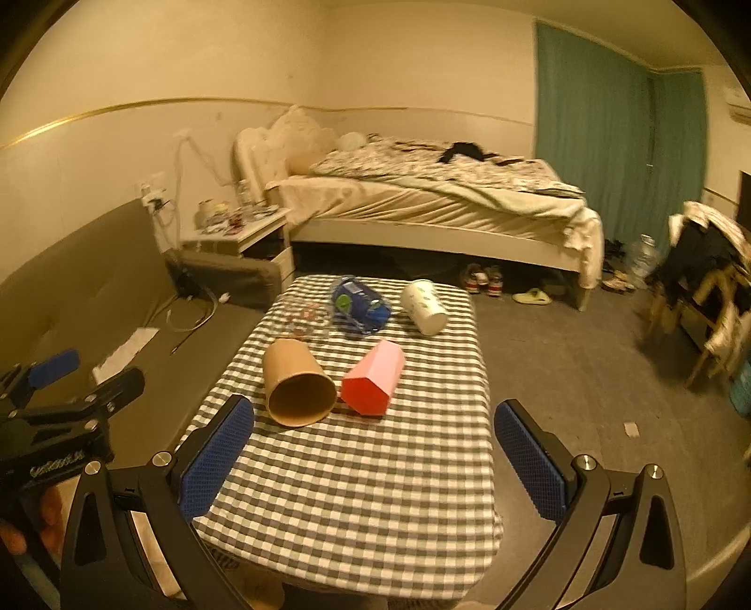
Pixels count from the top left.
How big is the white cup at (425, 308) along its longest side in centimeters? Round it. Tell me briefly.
10 centimeters end to end.
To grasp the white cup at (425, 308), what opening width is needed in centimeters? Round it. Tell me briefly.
6 centimeters
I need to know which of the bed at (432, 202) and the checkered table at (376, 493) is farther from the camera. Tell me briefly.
The bed is the farther one.
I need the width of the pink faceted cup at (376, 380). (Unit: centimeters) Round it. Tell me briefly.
The pink faceted cup at (376, 380): about 6 centimeters.
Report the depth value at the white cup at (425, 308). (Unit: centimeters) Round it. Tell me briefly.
About 47 centimeters.
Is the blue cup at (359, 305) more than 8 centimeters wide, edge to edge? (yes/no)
Yes.
